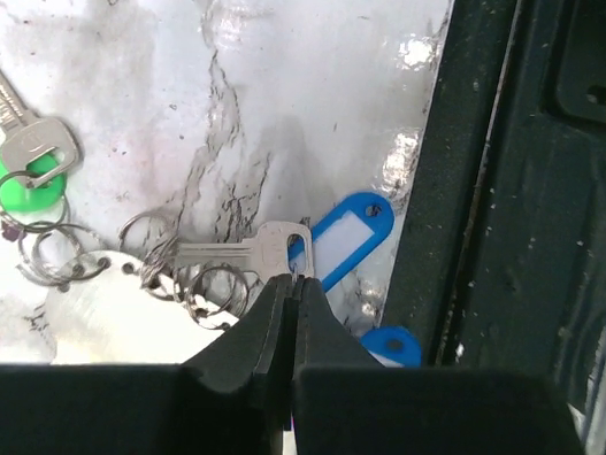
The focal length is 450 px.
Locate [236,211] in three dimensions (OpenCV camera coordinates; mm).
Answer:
(-24, -6, 167)

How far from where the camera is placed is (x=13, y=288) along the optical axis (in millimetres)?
166

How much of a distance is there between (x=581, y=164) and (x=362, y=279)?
97mm

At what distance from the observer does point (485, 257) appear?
174mm

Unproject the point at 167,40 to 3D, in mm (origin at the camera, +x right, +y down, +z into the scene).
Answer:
(-49, -67, 163)

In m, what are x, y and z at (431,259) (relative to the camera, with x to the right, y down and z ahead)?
(0.050, 0.012, 0.174)

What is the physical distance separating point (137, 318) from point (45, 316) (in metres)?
0.034

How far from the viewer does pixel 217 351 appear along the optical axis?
0.280 feet

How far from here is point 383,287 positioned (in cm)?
17.1

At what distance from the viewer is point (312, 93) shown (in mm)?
166

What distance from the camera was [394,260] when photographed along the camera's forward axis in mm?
172

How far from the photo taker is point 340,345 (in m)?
0.087

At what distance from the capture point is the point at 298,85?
0.544 ft

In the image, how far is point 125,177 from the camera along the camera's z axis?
16.5cm

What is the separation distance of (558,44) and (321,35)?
0.090 metres

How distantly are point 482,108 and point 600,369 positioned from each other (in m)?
0.115

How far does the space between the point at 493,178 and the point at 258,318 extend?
4.58 inches

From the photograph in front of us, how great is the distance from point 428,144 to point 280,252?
0.070 metres
